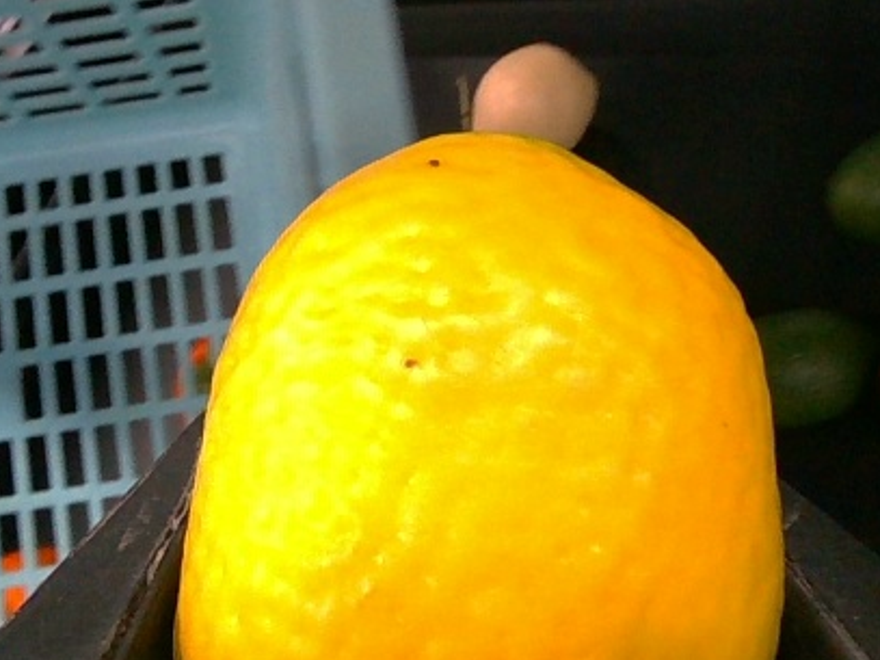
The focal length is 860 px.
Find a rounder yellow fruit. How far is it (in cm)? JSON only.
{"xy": [487, 529], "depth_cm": 6.0}
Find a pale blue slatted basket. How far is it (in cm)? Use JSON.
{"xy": [35, 11], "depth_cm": 26.2}
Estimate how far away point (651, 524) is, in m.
0.061
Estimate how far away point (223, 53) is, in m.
0.309
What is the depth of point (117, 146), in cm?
35.0
